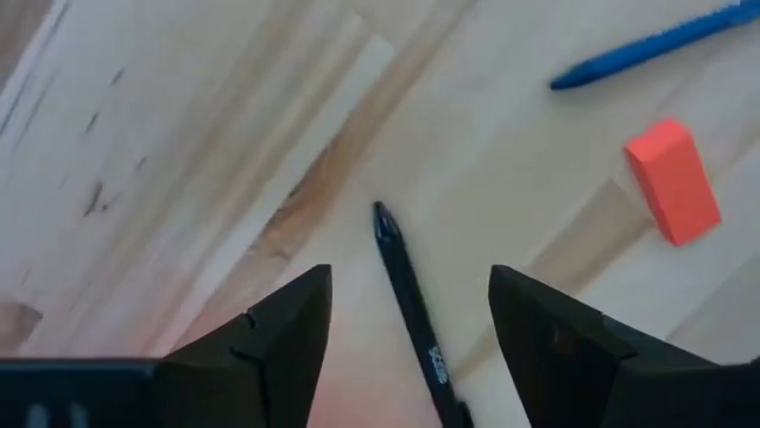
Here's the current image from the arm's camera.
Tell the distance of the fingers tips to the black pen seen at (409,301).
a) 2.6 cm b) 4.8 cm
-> b
